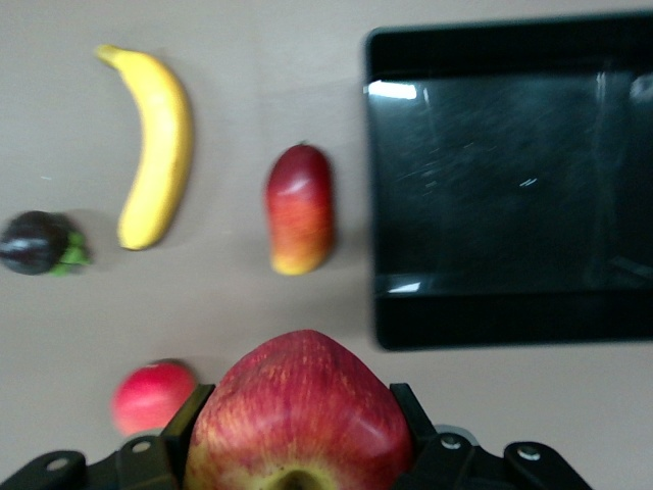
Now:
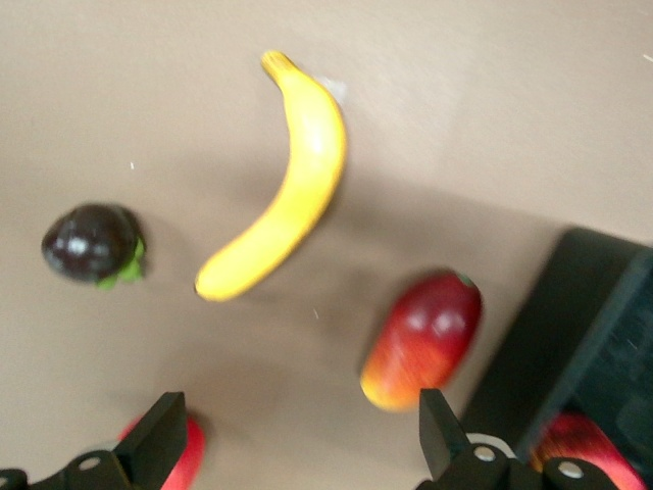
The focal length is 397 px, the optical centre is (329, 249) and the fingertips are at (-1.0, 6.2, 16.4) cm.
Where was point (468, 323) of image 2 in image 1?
[316, 172]
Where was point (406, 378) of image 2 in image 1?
[291, 233]
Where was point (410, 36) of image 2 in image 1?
out of view
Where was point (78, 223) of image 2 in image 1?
[13, 226]
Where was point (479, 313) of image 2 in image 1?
[325, 164]
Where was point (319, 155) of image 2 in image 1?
[163, 104]
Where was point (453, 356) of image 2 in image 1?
[318, 201]
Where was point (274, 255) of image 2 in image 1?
[163, 188]
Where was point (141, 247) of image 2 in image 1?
[77, 236]
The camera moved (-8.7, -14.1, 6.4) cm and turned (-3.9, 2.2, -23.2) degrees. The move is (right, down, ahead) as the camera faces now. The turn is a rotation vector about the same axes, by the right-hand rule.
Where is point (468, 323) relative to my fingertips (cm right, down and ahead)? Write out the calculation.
Same point in image 1: (316, 172)
Lens distortion: small
With the camera's turn undone = (316, 172) rotated by (3.9, -2.2, 23.2) degrees = (338, 142)
Shift in y = 142 - 323 = -181 px
Pixels from centre = 142 - 249 = -107 px
Depth = (focal length × move down - pixels from centre × move ahead) / shift = (397 × (-14.1) - (-107) × 6.4) / (-181) = (-5597.7 - (-684.8)) / (-181) = -4912.9 / (-181) = 27.1 cm
Right of the camera = (x - centre x) × depth / focal length = (468 - 329) × 27.1 / 397 = 9.5 cm
Down from the camera = (y - centre y) × depth / focal length = (323 - 249) × 27.1 / 397 = 5.1 cm
From the fingertips = (right, down, depth) - fingertips = (9.5, 5.1, 27.1) - (-1.0, 6.2, 16.4) = (10.5, -1.1, 10.7) cm
Would closing now pinch that exact spot? no
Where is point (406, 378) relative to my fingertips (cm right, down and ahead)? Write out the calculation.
Same point in image 1: (291, 233)
Lens distortion: small
With the camera's turn undone = (291, 233) rotated by (3.9, -2.2, 23.2) degrees = (291, 190)
Shift in y = 190 - 378 = -188 px
Pixels from centre = 190 - 249 = -59 px
Depth = (focal length × move down - pixels from centre × move ahead) / shift = (397 × (-14.1) - (-59) × 6.4) / (-188) = (-5597.7 - (-377.6)) / (-188) = -5220.1 / (-188) = 27.8 cm
Right of the camera = (x - centre x) × depth / focal length = (406 - 329) × 27.8 / 397 = 5.4 cm
Down from the camera = (y - centre y) × depth / focal length = (378 - 249) × 27.8 / 397 = 9.0 cm
From the fingertips = (right, down, depth) - fingertips = (5.4, 9.0, 27.8) - (-1.0, 6.2, 16.4) = (6.4, 2.8, 11.4) cm
Would closing now pinch that exact spot? no
